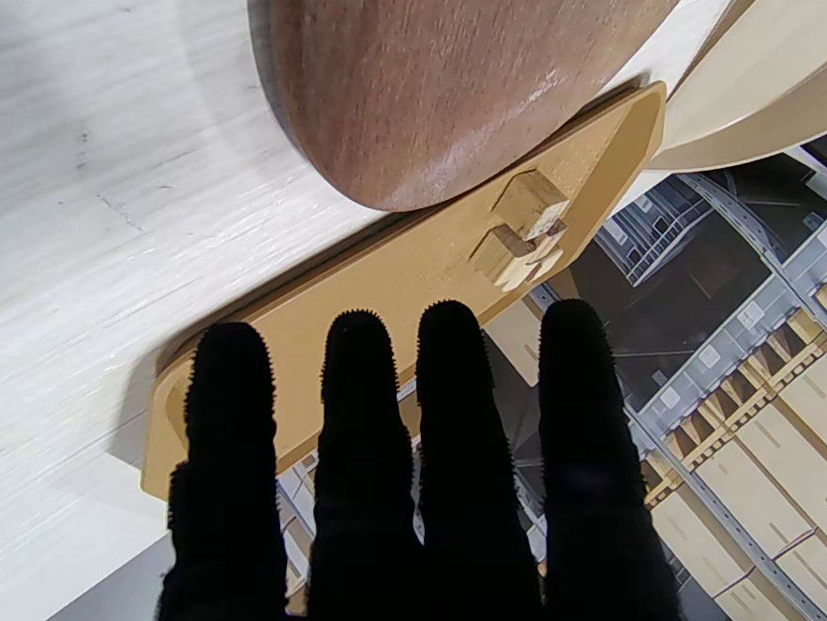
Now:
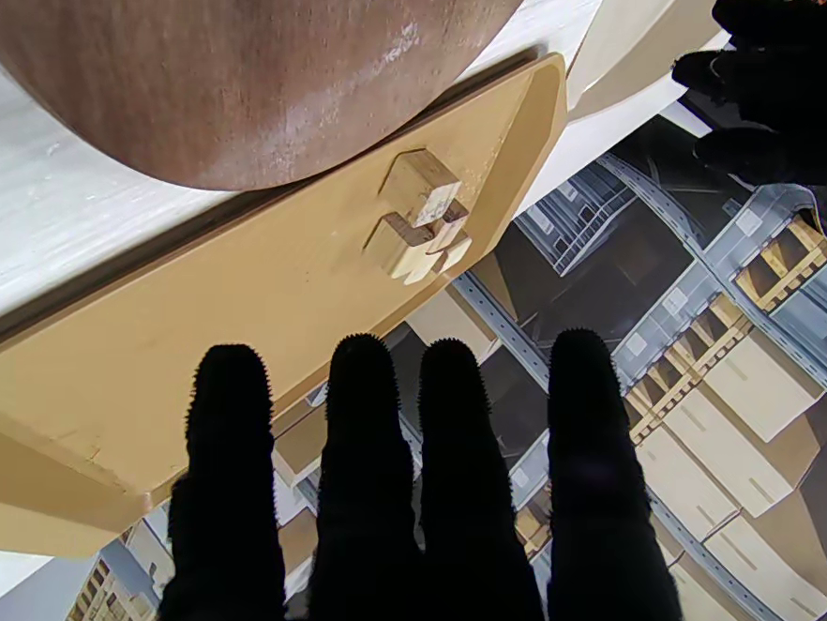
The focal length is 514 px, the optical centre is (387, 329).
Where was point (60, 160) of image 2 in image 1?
[290, 189]
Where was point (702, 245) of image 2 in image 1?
[781, 259]
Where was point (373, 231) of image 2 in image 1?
[481, 241]
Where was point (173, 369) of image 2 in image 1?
[315, 363]
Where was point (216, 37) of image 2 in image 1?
[428, 97]
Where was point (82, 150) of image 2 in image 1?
[307, 181]
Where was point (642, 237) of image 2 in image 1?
[718, 249]
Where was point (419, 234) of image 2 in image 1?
[524, 247]
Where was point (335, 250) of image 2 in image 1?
[447, 260]
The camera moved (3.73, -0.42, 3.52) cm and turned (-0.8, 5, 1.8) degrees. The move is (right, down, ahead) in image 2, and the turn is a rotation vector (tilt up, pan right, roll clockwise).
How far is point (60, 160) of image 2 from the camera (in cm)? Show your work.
In image 1: (290, 189)
Lens distortion: small
Without the rotation = (290, 189) rotated by (0.8, -5, -1.8) degrees = (238, 182)
Shift in x = 238 - 60 = 178 px
Pixels from centre = 238 - 387 = -149 px
Depth = (focal length × move right - pixels from centre × move ahead) / shift = (514 × 3.73 - (-149) × 3.52) / 178 = (1917.22 - (-524.48)) / 178 = 2441.7 / 178 = 13.7 cm
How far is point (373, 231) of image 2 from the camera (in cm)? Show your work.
In image 1: (481, 241)
Lens distortion: small
Without the rotation = (481, 241) rotated by (0.8, -5, -1.8) degrees = (433, 232)
Shift in x = 433 - 373 = 60 px
Pixels from centre = 433 - 387 = 46 px
Depth = (focal length × move right - pixels from centre × move ahead) / shift = (514 × 3.73 - 46 × 3.52) / 60 = (1917.22 - 161.92) / 60 = 1755.3 / 60 = 29.3 cm
